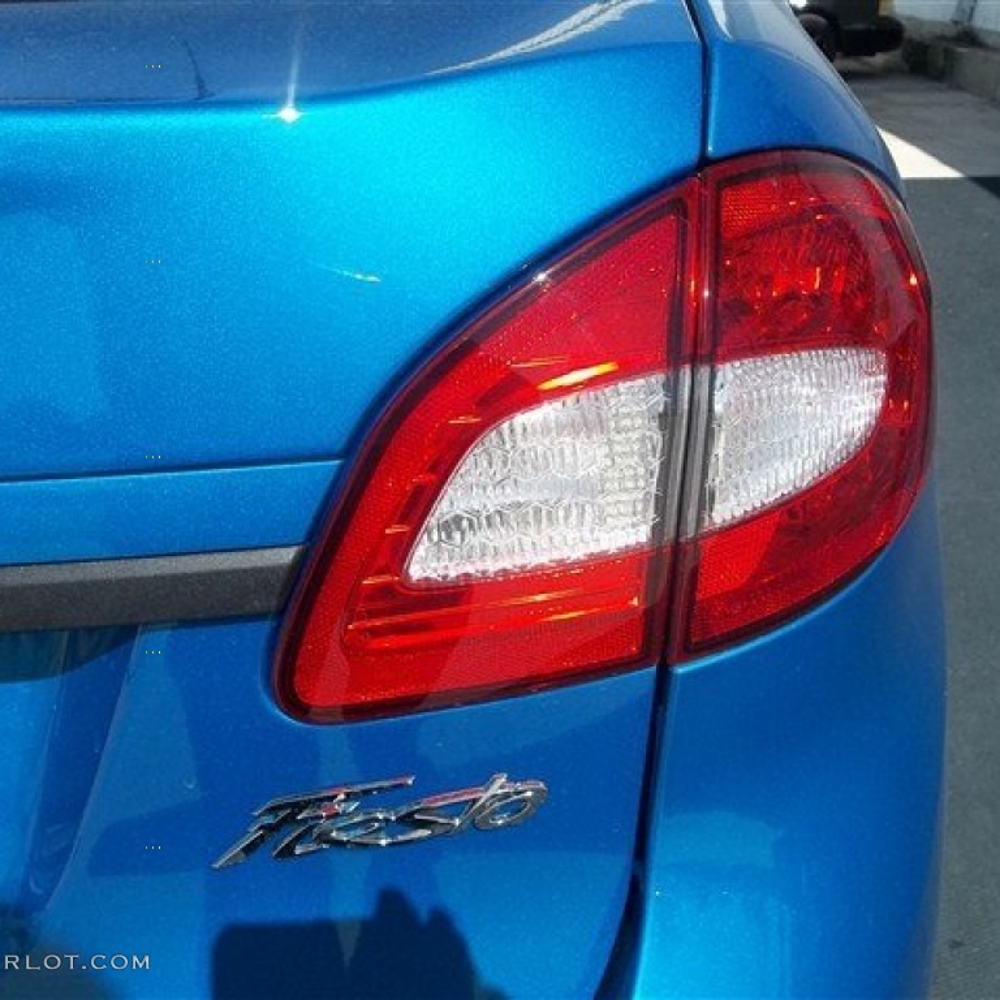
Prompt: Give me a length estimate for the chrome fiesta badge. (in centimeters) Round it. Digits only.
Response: 17

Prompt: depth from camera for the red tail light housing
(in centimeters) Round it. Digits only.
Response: 94

